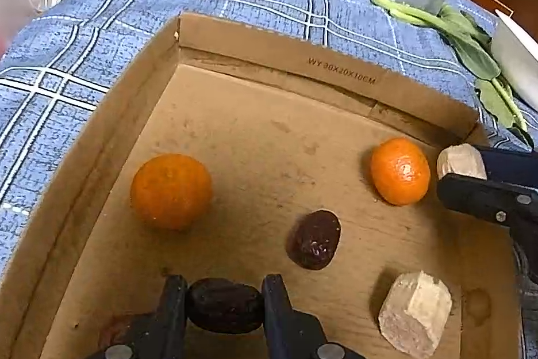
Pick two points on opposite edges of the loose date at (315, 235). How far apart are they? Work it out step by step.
Actual size: about 2.8 cm
Edge pixels: (300, 267), (328, 211)
Size in pixels = sqrt((328 - 300)^2 + (267 - 211)^2) = 63 px
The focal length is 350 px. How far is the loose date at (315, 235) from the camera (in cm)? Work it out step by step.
Depth = focal length * actual size / size in pixels = 350 * 2.8 / 63 = 15.6 cm
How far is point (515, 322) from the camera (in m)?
0.115
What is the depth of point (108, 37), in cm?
21.2
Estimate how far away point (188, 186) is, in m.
0.139
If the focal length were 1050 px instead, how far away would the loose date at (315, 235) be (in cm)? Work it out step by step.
Depth = focal length * actual size / size in pixels = 1050 * 2.8 / 63 = 46.7 cm
